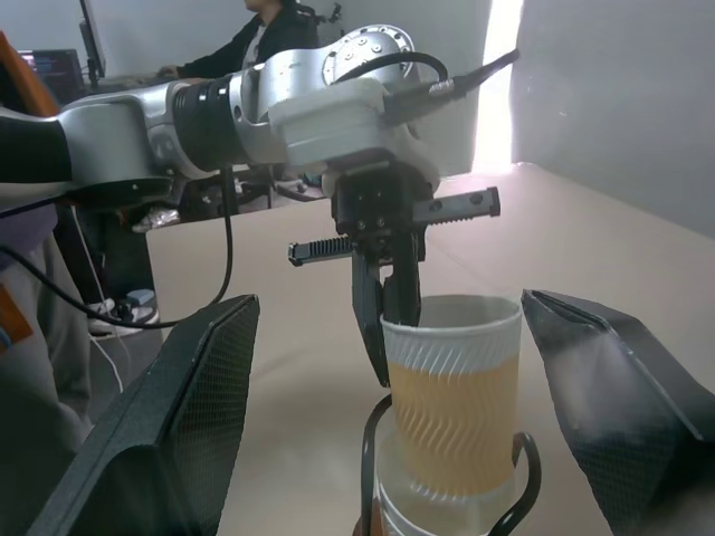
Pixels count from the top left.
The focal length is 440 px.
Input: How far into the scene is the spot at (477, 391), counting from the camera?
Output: Its depth is about 184 millimetres.
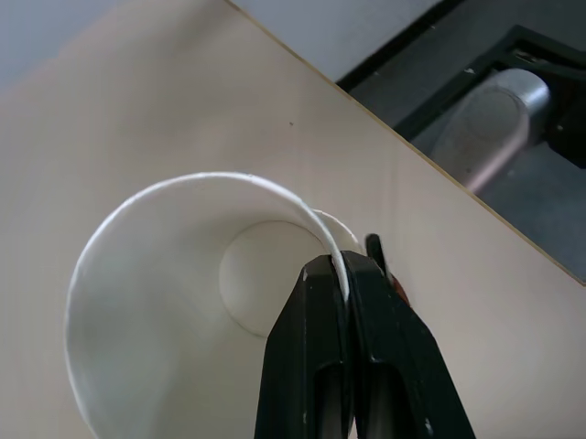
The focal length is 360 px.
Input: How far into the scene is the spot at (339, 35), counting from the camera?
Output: Its depth is about 872 millimetres.
